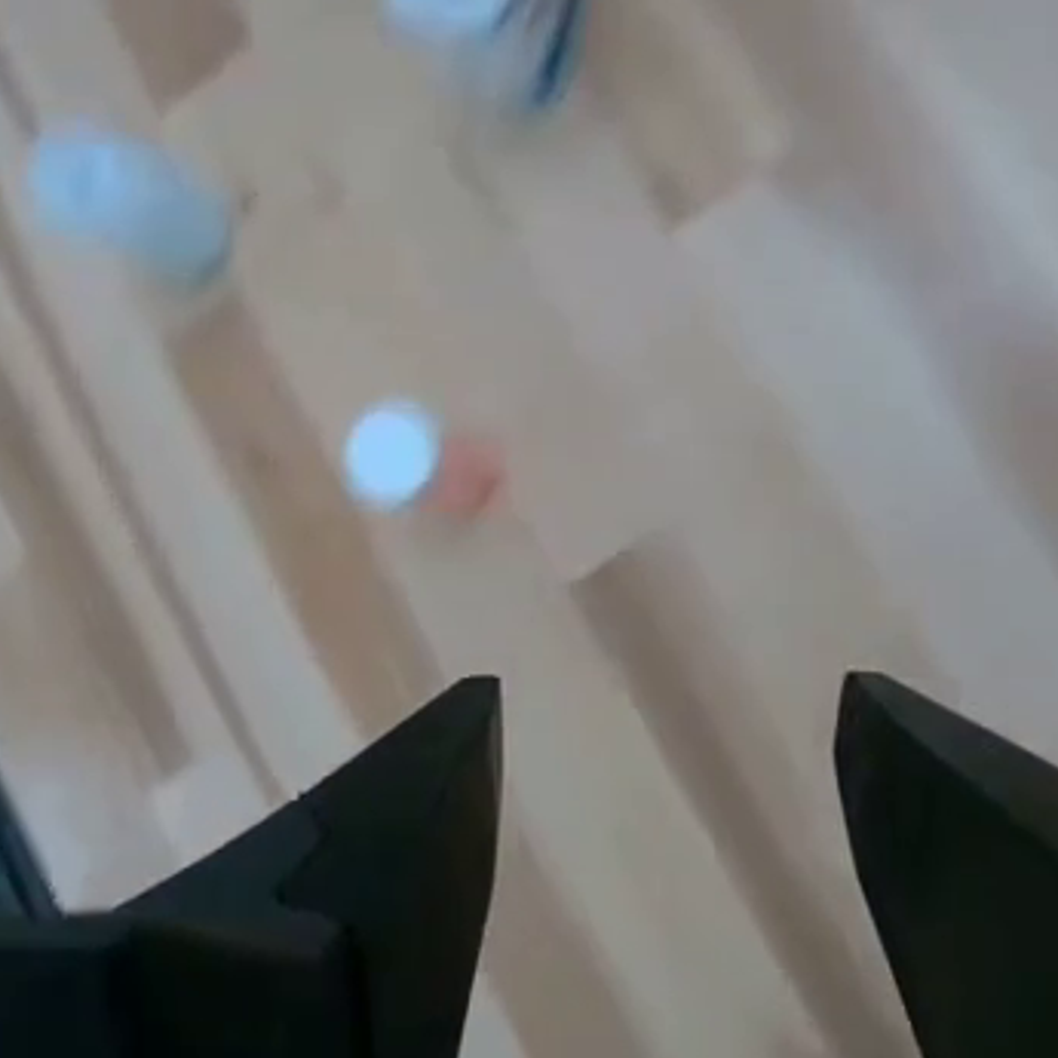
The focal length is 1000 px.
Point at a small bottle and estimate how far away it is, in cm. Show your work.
Position in the image: (115, 188)
Edges: (35, 154), (229, 246)
Apparent size = √((229 − 35)² + (246 − 154)²) = 215 px
True size ≈ 6.7 cm
Distance from the camera = focal length × true size ÷ apparent size = 1000 × 6.7 ÷ 215 = 31.2 cm
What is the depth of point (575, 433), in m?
0.327
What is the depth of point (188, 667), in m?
0.360
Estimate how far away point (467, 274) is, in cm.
33.6
